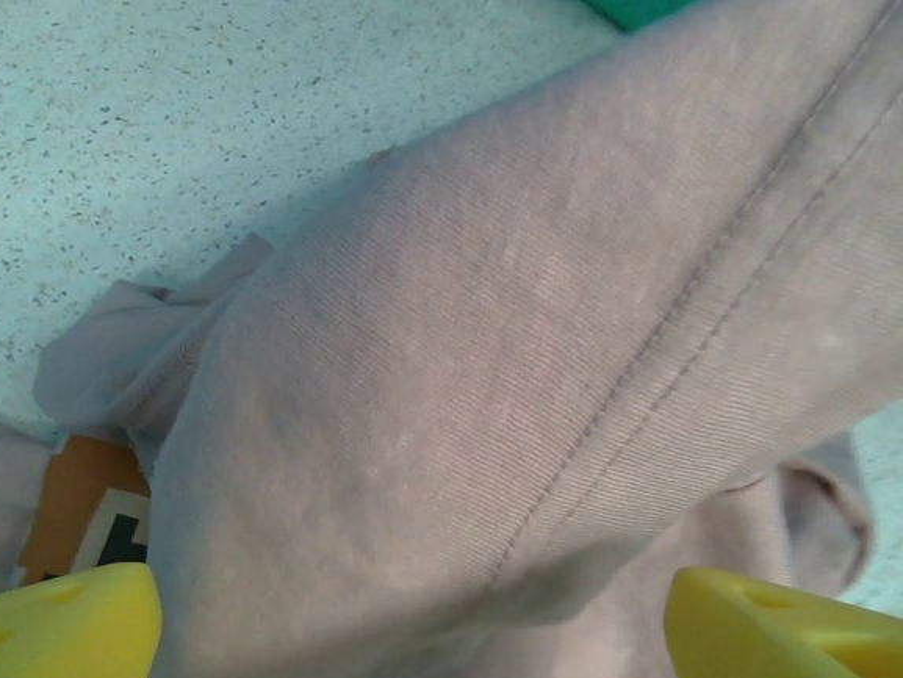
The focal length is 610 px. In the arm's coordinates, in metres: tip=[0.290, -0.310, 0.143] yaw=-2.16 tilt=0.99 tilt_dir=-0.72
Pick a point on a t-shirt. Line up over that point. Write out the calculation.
T-shirt: pixel (449, 313)
Going straight down, the gripper lands at: (410, 598)
Offset right in the image ≈ 0.000 m
Offset up in the image ≈ 0.031 m
Image right, in the arm's axes = (cos(yaw), sin(yaw)) = (cos(-2.16), sin(-2.16)) = (-0.556, -0.831)
Image up, in the arm's axes = (-sin(yaw), cos(yaw)) = (0.831, -0.556)
Move = offset right * image right + offset up * image up = 0.000 * (-0.556, -0.831) + 0.031 * (0.831, -0.556) = (0.026, -0.017) m
New position = tip + move = (0.290, -0.310) + (0.026, -0.017) = (0.316, -0.327) m
Length of the move = sqrt(0.026^2 + (-0.017)^2) = 0.031 m
Lined up to begin with (within 0.02 m)? 0.031 >= 0.02, so no
